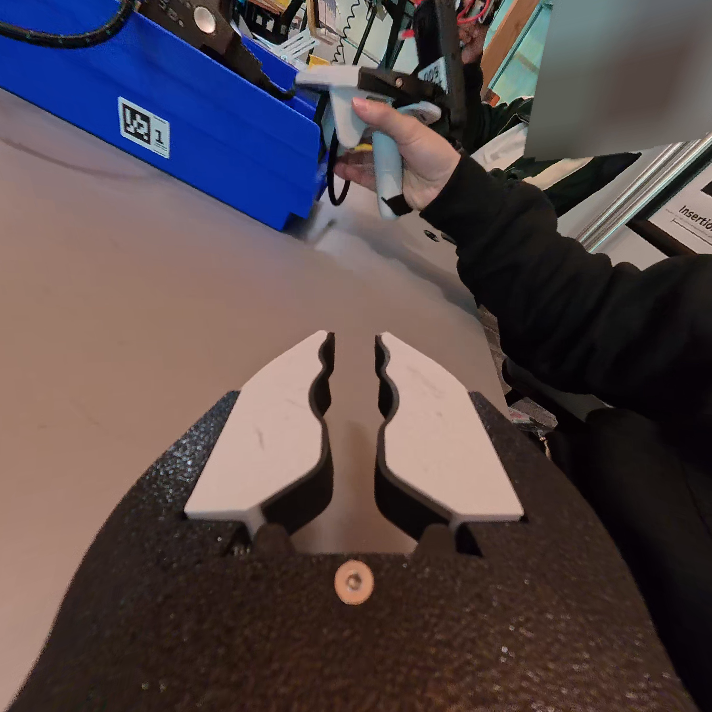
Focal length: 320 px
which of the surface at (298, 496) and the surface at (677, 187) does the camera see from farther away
surface at (677, 187)
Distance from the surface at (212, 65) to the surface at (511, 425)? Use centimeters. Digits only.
31
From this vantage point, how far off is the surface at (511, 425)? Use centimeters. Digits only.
8
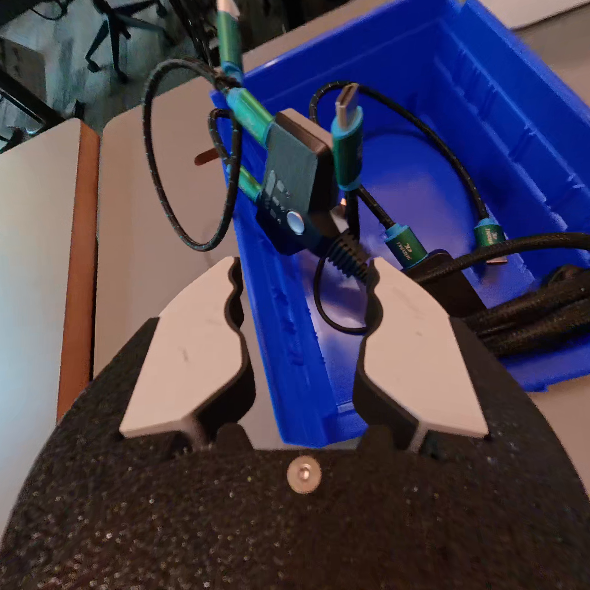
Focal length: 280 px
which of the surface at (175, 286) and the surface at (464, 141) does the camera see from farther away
surface at (175, 286)
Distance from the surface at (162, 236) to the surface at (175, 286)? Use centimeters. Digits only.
7
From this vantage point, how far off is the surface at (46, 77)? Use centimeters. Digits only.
217
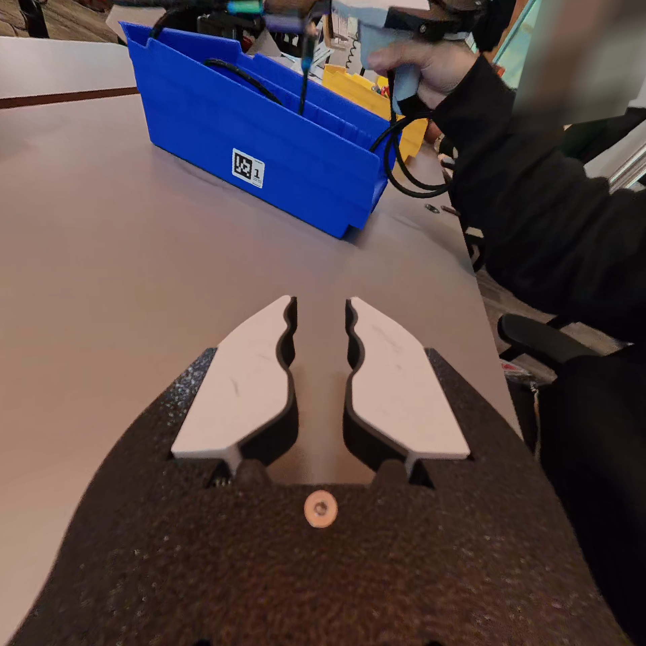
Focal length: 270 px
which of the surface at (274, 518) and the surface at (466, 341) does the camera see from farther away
surface at (466, 341)
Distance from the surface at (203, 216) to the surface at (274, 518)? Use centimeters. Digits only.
30
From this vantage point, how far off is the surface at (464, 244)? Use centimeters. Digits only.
48
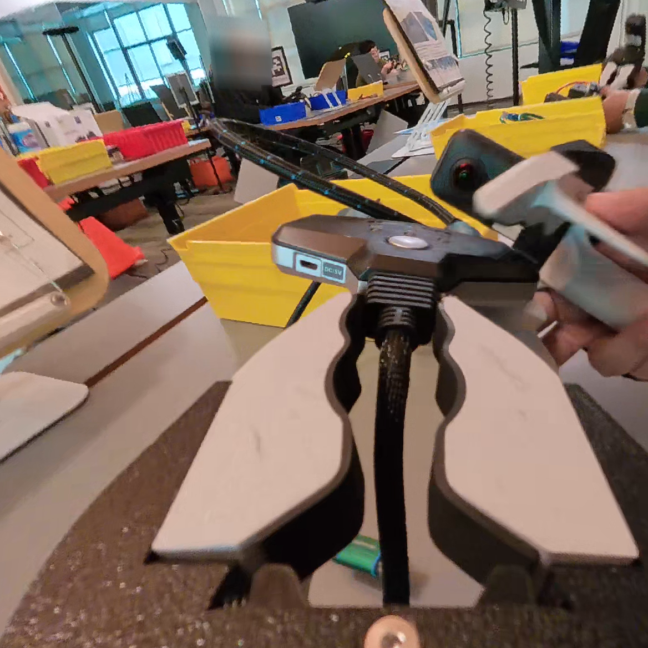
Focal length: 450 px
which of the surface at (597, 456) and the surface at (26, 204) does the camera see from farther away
surface at (26, 204)
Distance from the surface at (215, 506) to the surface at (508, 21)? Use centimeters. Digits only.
488
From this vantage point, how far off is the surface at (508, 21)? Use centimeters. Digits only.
379
